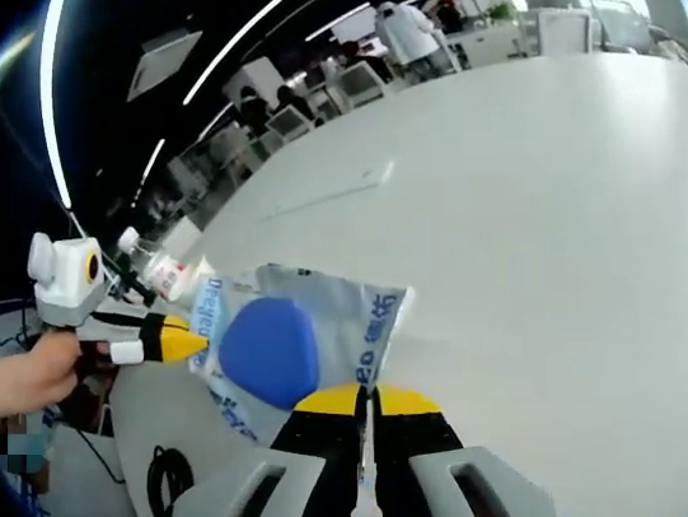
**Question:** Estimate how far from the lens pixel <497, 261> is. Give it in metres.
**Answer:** About 0.166m.

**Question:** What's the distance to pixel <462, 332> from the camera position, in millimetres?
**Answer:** About 148mm.

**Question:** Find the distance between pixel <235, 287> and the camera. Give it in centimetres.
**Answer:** About 23.3cm.

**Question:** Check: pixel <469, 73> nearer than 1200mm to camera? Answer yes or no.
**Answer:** Yes.

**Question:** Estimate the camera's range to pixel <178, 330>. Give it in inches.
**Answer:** About 8.2in.

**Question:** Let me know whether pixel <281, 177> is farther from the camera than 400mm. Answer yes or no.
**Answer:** Yes.

